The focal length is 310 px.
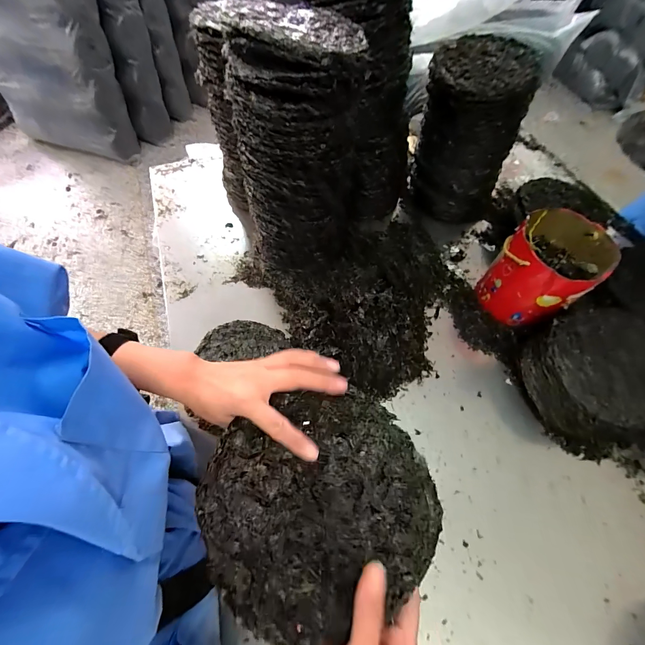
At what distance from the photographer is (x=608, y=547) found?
1.617ft

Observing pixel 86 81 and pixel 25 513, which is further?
pixel 86 81

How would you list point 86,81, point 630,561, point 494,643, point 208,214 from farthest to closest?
point 86,81 → point 208,214 → point 630,561 → point 494,643

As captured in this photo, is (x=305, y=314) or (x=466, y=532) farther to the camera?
(x=305, y=314)

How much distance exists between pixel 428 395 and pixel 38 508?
0.578 meters

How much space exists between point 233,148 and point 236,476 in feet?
2.327

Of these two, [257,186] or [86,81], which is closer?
[257,186]

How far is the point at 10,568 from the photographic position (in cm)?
14.9

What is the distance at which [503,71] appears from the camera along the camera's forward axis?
1.928 feet

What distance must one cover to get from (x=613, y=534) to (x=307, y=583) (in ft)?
1.843

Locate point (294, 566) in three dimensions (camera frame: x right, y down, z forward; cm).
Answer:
(-2.1, 18.8, 24.3)

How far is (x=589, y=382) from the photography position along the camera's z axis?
506 millimetres

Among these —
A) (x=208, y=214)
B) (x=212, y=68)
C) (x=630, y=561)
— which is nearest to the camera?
(x=630, y=561)

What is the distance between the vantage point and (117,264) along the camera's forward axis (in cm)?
174.3

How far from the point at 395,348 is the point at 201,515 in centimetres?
44.7

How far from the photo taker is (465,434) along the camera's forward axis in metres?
0.575

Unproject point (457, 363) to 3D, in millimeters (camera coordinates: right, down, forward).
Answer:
(277, 84, 646)

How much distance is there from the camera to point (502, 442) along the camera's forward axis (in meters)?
0.567

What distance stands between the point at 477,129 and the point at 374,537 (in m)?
0.720

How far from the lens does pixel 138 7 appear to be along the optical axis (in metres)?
1.875

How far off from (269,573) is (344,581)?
5.8cm

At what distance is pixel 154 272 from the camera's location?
5.541 feet

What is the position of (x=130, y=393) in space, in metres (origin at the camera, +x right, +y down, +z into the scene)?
(-0.154, 0.057, 0.253)
